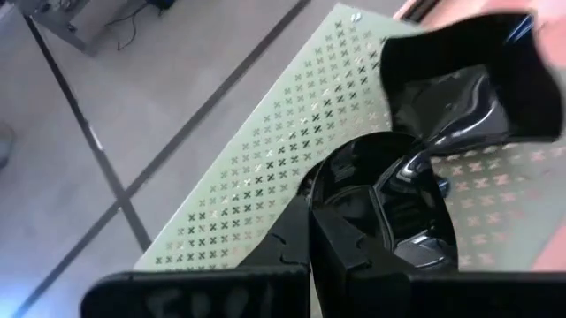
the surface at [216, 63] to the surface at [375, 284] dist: 1.99 meters
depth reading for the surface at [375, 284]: 0.05 meters
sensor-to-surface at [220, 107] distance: 1.71 meters
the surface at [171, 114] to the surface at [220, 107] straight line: 0.39 meters
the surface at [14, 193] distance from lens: 2.25 meters
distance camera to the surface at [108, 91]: 2.22 meters
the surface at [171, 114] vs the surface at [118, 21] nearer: The surface at [171, 114]
